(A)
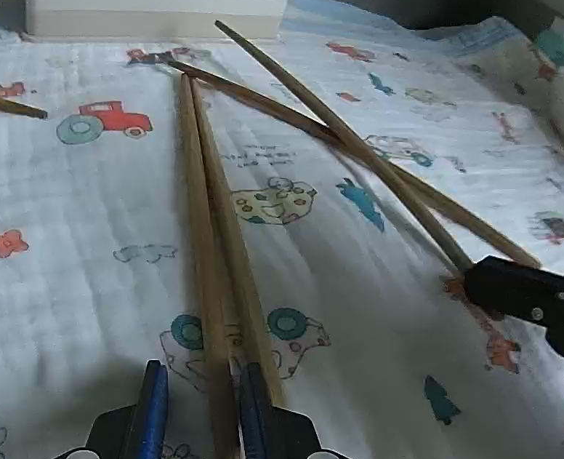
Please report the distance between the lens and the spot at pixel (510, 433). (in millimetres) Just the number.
142

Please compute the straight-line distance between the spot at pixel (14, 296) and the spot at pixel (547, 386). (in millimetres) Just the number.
213

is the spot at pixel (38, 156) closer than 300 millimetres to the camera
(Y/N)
Y.

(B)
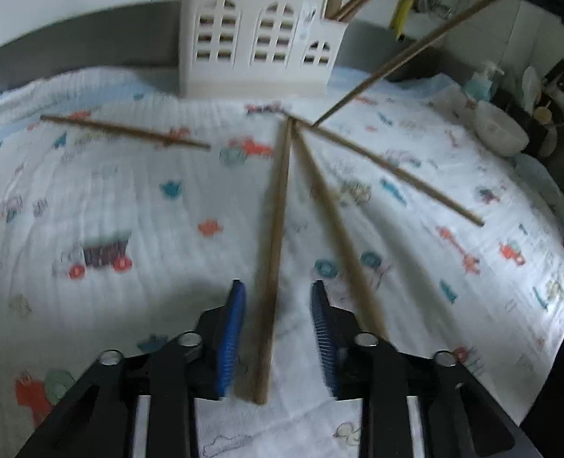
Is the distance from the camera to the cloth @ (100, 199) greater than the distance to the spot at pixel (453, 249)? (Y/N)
N.

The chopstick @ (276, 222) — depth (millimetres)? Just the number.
168

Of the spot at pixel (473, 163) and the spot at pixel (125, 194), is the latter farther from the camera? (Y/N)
N.

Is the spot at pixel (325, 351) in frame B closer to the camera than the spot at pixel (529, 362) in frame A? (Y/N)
Y.

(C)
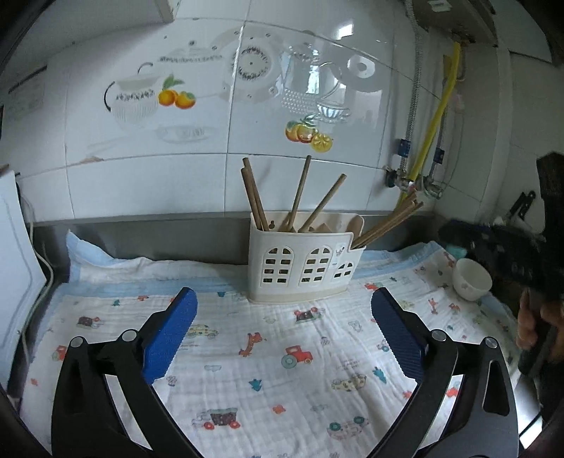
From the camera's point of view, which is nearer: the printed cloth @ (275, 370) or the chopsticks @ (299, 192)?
printed cloth

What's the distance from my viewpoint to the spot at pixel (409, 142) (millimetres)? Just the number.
408

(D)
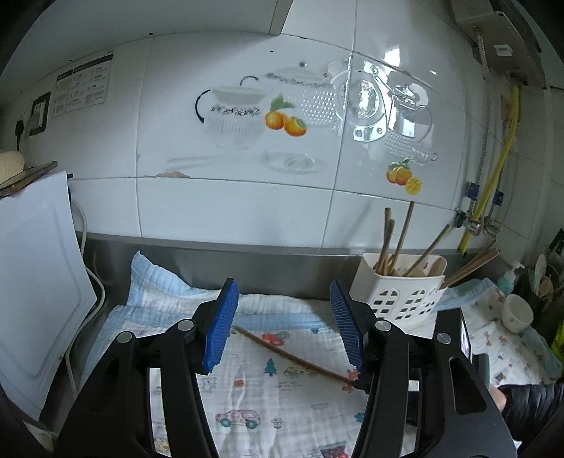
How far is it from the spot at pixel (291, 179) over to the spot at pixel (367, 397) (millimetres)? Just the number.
350

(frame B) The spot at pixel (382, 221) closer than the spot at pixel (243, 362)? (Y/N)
N.

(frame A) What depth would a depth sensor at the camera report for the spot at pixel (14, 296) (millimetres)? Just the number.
123

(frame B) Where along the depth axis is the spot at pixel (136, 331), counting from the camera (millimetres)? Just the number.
110

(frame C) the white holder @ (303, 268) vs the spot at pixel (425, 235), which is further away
spot at pixel (425, 235)

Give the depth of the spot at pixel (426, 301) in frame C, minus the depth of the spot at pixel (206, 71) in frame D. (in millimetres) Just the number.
135

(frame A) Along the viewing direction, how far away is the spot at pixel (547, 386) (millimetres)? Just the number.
164

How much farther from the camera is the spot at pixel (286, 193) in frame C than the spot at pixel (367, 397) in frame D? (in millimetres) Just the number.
202

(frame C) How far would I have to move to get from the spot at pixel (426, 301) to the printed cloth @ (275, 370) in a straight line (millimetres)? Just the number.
351

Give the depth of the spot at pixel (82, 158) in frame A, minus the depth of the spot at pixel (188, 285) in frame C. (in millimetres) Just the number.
-173

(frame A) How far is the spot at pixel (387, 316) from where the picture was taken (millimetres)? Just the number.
163

